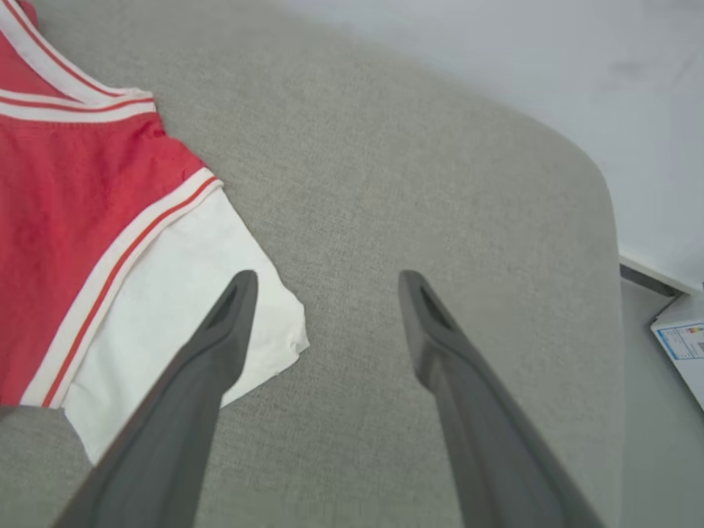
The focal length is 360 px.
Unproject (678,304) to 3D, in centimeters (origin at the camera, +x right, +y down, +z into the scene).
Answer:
(67.1, 8.4, 76.3)

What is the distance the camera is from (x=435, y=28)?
46.9 centimetres

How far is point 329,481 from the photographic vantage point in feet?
0.684

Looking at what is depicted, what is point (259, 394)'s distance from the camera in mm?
211

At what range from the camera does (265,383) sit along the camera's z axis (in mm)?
213

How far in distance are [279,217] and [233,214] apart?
31 mm

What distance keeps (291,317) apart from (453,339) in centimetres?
15.6

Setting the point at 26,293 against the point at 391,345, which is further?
the point at 391,345

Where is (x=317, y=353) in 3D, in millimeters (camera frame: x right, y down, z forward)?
(-22, 57, 228)

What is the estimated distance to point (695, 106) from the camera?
1.549 ft

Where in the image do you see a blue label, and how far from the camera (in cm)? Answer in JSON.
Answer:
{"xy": [697, 342], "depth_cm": 69.9}

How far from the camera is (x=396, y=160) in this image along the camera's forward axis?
0.990 ft

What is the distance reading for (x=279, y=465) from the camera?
204 millimetres

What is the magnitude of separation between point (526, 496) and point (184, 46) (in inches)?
13.83

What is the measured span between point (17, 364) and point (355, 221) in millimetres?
217

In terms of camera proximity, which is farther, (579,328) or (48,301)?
(579,328)

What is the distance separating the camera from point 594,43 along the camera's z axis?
440mm

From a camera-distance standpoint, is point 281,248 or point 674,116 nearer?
point 281,248
